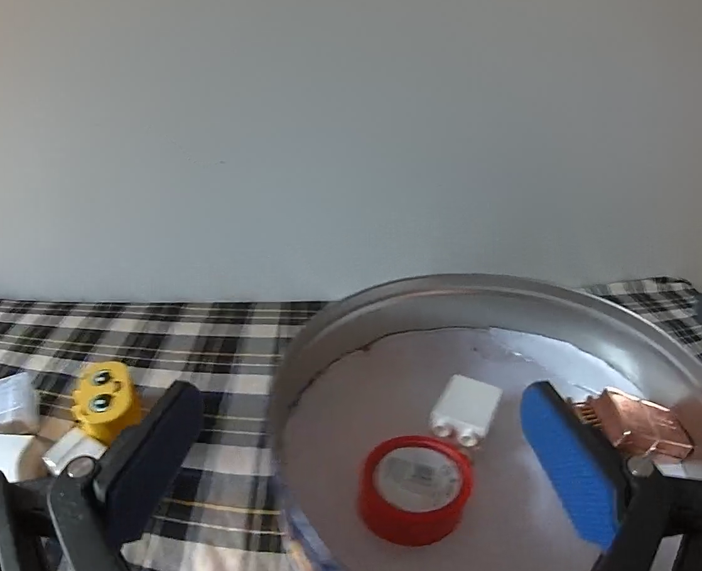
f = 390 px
Query: How much distance separates the camera from the red-rimmed round tin @ (415, 487) in centimetres?
Result: Roughly 15.7 cm
Query: How much further from the camera does the round metal tub @ (497, 289) appear to be than the copper flat box @ (642, 428) in centimetres?
Result: Roughly 12.4 cm
Query: Depth ordering question: the point at (269, 132) in front of the point at (551, 255) relative to the camera? Yes or no?
Result: Yes
Query: Is the point at (266, 273) further back in the scene than the white block @ (466, 409)? Yes or no?
Result: Yes
Query: Which is closer to where the photo was taken from, the point at (341, 206) or the point at (401, 330)?
Result: The point at (401, 330)
Query: the depth at the point at (613, 87) in centimetres?
Result: Roughly 30.2 cm
